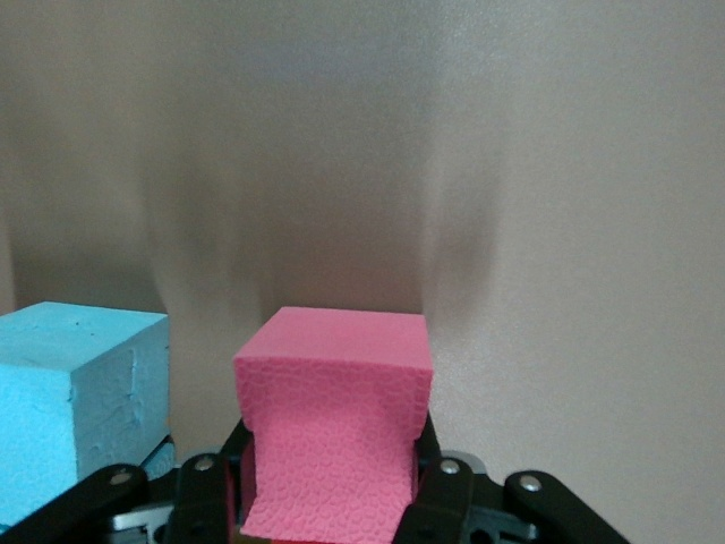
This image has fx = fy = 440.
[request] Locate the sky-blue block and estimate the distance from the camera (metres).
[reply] (x=80, y=397), 0.141 m
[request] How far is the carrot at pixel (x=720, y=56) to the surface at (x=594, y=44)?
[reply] No carrot visible
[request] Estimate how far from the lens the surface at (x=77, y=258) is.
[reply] Approx. 0.190 m
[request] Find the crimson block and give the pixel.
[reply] (x=334, y=426)
